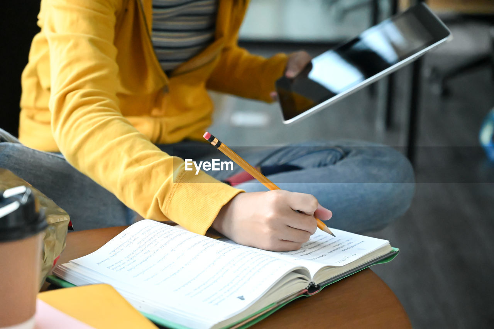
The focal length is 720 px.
Which is farther from the spot the photo was taken from, the pencil near 252,171 or the green notebook cover? The pencil.
is the tablet near 361,61 more distant from the lens than pixel 188,251 Yes.
depth check: pixel 315,272 beyond pixel 156,120? No.
Any idea how far the pencil near 252,171 is from the tablet near 361,61 in m? 0.366 m.
distance the green notebook cover near 261,312 and pixel 315,272
Measure in m. 0.065 m.
So how far is pixel 156,120 from pixel 162,240 in m? 0.364 m.
